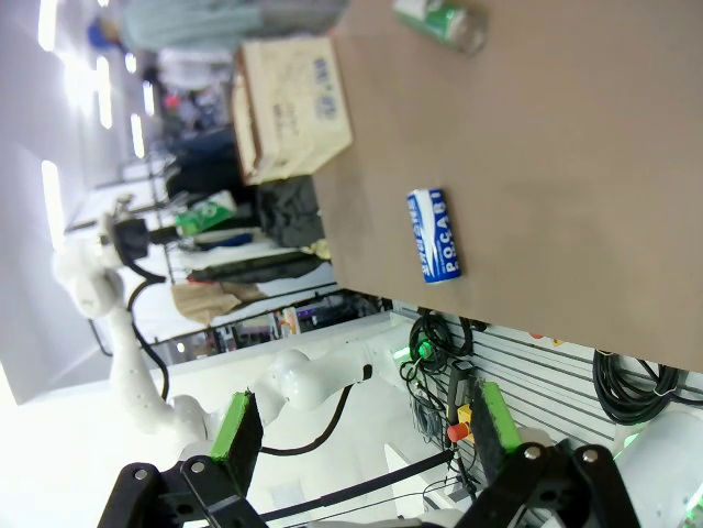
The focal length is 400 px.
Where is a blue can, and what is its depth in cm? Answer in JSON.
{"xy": [439, 233], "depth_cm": 54.0}
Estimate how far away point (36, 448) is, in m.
1.321
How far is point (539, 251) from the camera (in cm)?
40.7
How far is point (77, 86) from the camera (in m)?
2.105
